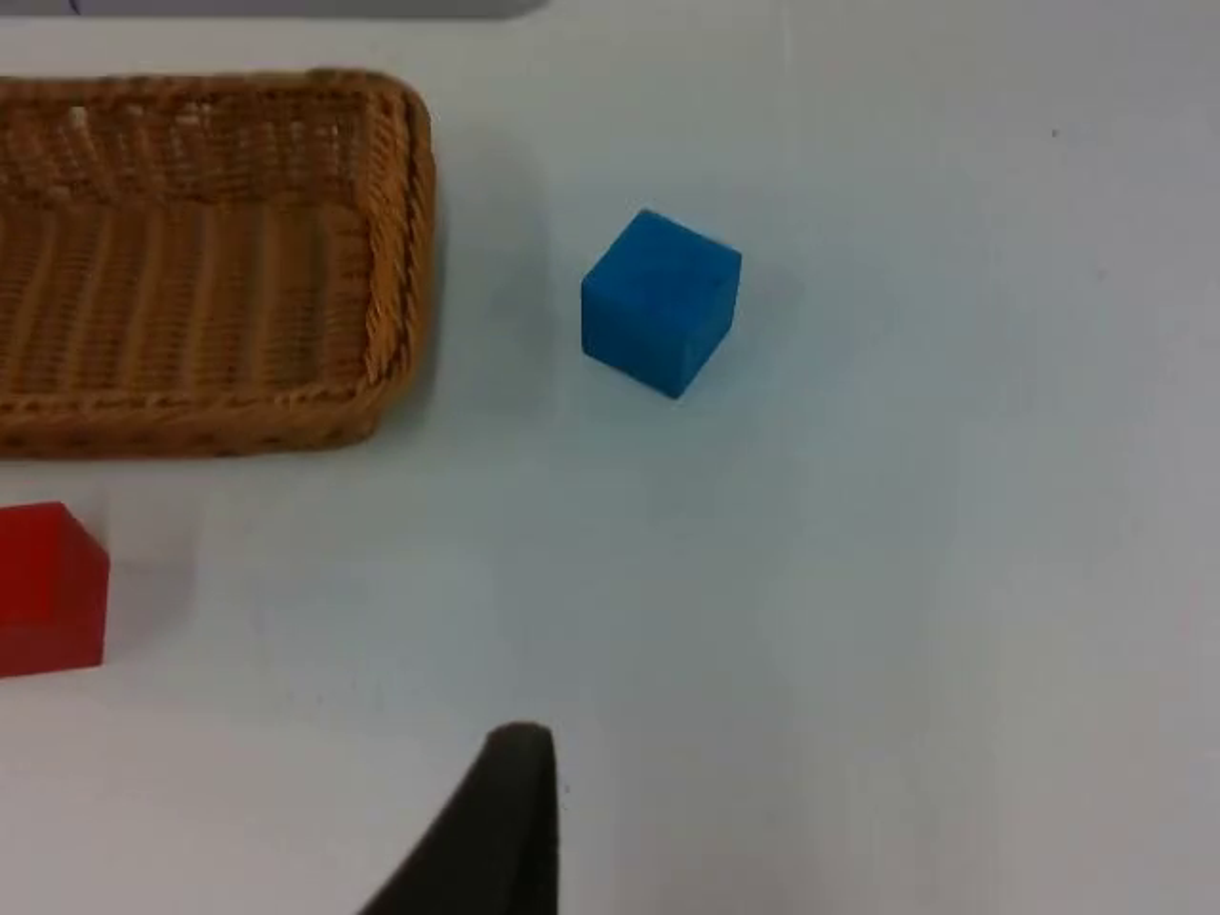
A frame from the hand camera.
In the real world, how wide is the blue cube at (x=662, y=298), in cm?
6.5 centimeters

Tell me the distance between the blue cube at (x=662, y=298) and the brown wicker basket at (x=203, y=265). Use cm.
21.5 centimeters

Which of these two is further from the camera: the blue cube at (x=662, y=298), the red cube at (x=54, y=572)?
The blue cube

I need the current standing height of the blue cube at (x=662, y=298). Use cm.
5.0 centimeters

